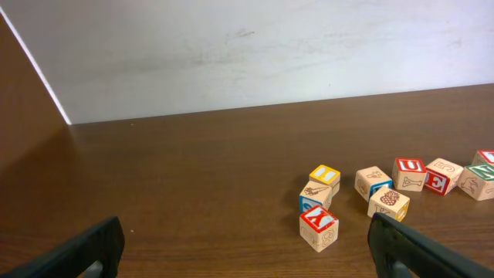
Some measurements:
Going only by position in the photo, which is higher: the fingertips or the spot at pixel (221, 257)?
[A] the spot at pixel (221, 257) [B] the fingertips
[B]
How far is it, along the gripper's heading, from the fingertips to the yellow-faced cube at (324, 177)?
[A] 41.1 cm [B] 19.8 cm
[B]
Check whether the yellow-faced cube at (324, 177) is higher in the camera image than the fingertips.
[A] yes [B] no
[A]
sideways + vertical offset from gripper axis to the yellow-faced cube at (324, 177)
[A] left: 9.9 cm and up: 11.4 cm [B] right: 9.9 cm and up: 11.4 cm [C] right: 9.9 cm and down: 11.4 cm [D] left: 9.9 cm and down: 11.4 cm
[C]
